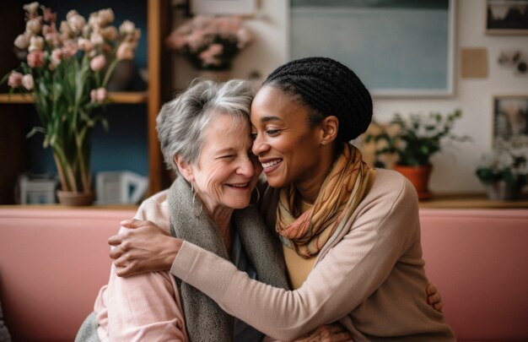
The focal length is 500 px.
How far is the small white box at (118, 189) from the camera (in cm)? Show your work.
Endpoints: (95, 187), (148, 187)
Real size ~ 30.3 cm
Size in pixels = 148 - 95 = 53 px
Distance = focal length * real size / size in pixels = 500 * 30.3 / 53 = 285.8 cm
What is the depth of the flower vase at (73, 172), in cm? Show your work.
Endpoints: (83, 128), (87, 205)
Real size ~ 36.8 cm
Size in pixels = sqrt((87 - 83)**2 + (205 - 128)**2) = 77 px
Distance = focal length * real size / size in pixels = 500 * 36.8 / 77 = 239.0 cm
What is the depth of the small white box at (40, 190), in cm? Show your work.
Endpoints: (18, 189), (56, 188)
Real size ~ 19.9 cm
Size in pixels = sqrt((56 - 18)**2 + (189 - 188)**2) = 38 px
Distance = focal length * real size / size in pixels = 500 * 19.9 / 38 = 261.8 cm
